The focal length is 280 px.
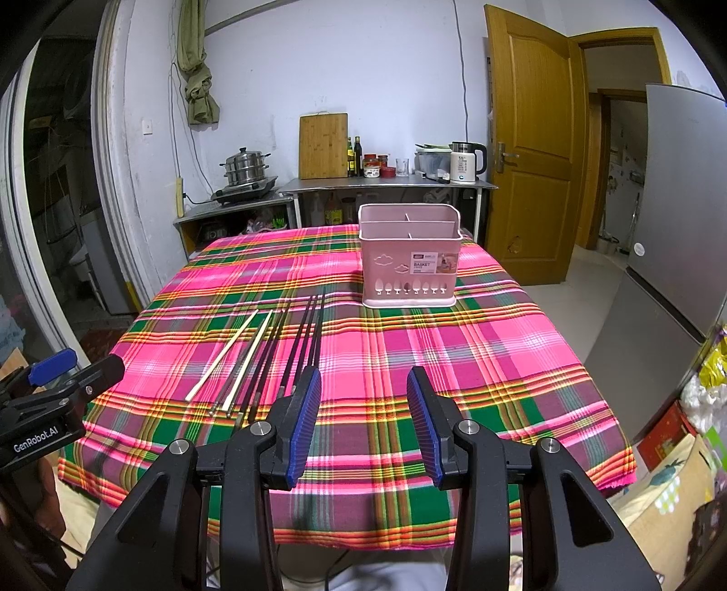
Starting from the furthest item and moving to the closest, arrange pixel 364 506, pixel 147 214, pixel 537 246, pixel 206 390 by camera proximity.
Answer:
pixel 537 246 → pixel 147 214 → pixel 206 390 → pixel 364 506

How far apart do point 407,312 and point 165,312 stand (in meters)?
0.46

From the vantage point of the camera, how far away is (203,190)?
1595 millimetres

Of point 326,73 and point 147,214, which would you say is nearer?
point 147,214

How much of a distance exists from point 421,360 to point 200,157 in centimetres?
198.4

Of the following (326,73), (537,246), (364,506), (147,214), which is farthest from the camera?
(537,246)

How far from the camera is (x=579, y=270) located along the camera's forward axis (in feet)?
6.73

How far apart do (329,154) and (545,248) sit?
1.63 metres

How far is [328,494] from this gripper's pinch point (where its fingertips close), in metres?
0.15

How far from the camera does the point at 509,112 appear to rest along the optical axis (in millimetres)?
1180

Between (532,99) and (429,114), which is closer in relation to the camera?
(532,99)

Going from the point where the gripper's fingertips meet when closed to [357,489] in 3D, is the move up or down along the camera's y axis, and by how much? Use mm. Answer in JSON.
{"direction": "down", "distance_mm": 122}

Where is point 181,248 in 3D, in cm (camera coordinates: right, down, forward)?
(-109.9, -34.5, 141.7)

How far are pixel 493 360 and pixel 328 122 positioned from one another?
1746 millimetres

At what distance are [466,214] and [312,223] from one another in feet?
3.32

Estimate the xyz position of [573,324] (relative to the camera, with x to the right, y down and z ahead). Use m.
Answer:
(1.369, 0.124, 1.431)

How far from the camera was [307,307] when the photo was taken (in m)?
0.44

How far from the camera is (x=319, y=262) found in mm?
587

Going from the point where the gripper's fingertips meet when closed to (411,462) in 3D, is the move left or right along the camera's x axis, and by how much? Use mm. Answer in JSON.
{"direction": "right", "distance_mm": 44}

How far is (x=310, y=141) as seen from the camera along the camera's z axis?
61.69 inches

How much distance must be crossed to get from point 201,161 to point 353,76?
1.17 m

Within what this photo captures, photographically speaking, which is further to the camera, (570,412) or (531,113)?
(531,113)

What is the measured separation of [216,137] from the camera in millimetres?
1495

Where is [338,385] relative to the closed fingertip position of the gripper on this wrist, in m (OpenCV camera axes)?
(-0.028, 0.053, 0.178)

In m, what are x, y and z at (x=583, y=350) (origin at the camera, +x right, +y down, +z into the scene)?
(1.288, 0.259, 1.236)

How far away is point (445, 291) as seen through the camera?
0.42m

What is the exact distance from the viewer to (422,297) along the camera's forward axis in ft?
1.40
